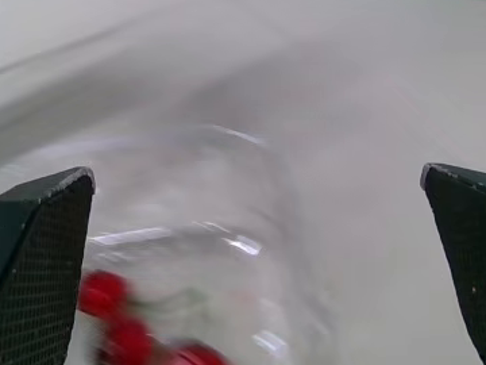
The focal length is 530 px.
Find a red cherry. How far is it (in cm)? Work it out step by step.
Position in the image: (103, 294)
Edges: (97, 317), (109, 273)
Apparent size = √((109 − 97)² + (317 − 273)²) = 46 px
Physical size ≈ 2.2 cm
Distance = focal length × physical size / apparent size = 530 × 2.2 / 46 = 25.3 cm
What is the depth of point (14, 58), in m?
0.463
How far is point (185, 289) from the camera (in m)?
0.291
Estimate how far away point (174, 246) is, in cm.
31.1
